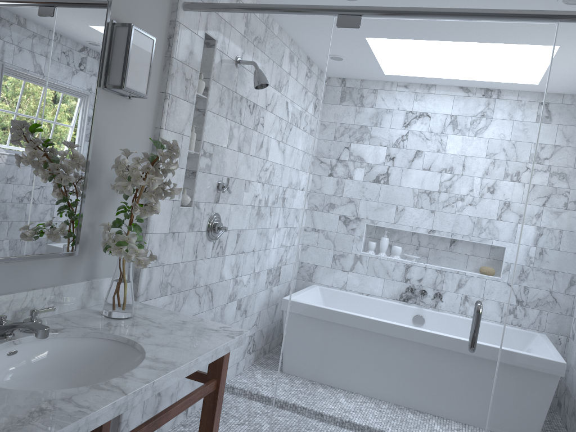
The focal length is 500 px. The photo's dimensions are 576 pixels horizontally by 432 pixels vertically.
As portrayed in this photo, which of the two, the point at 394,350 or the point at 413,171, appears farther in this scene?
the point at 413,171

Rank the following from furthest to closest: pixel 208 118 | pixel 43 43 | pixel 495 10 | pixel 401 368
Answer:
pixel 208 118
pixel 401 368
pixel 495 10
pixel 43 43

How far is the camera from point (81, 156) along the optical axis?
6.06ft

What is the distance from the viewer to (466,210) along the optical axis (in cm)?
603

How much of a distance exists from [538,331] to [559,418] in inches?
34.5

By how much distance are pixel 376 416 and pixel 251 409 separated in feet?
3.75

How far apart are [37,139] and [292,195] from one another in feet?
15.5

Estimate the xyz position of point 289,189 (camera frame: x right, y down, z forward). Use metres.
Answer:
(0.02, -0.33, 6.25)

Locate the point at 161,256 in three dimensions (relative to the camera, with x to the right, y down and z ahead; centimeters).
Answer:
(-126, 40, 495)

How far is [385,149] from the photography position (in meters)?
6.60

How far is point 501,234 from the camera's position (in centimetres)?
584

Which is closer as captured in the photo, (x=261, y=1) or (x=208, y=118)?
(x=261, y=1)

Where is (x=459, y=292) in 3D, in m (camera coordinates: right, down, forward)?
(1.94, 0.86, 5.63)

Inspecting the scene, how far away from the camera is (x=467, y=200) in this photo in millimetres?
6074

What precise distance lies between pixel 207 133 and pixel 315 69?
2.21 metres

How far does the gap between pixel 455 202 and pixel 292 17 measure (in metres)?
3.17

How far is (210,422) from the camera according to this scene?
1939 mm

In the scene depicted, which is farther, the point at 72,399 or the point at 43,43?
the point at 43,43

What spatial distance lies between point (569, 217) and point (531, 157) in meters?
0.86

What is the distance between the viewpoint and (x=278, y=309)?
5.82 meters

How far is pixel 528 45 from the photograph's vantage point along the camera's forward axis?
6.53 metres

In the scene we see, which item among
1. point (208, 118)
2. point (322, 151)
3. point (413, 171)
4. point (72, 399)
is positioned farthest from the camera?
point (322, 151)

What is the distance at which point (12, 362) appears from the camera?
1.56 metres
